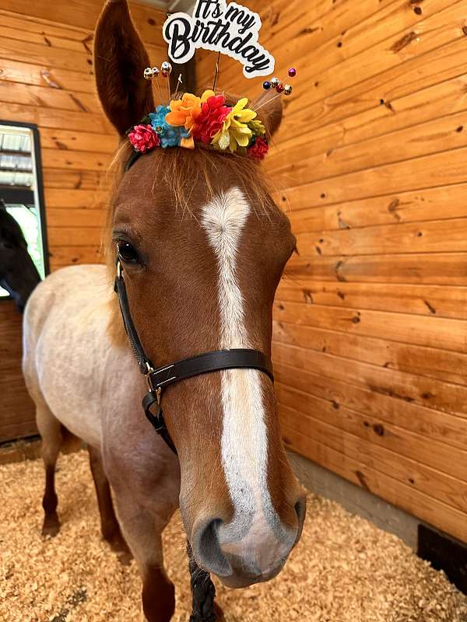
The flower crown headband at (203, 120) lies at roughly 28.0 inches from the camera.
The distance between the lens and the spot at pixel (184, 329) is 25.0 inches.
In camera coordinates, the spot at pixel (209, 330) has a depth of 24.2 inches.
From where the picture was taken, the spot at pixel (154, 298) is about 26.3 inches away.
Along the camera's viewing axis, the spot at pixel (157, 182) is 26.9 inches out.
The segment joining the flower crown headband at (203, 120) and the spot at pixel (157, 182) has a length of 4.6 inches.
The spot at pixel (154, 298) lies at a distance from the spot at pixel (184, 329) of about 2.7 inches.
